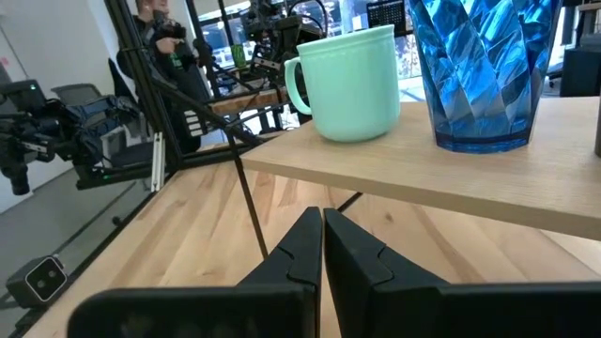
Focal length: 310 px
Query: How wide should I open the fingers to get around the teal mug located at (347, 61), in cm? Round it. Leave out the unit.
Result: 9
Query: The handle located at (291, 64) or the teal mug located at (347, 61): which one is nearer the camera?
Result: teal mug
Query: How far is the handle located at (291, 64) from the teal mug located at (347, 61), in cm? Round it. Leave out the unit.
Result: 10
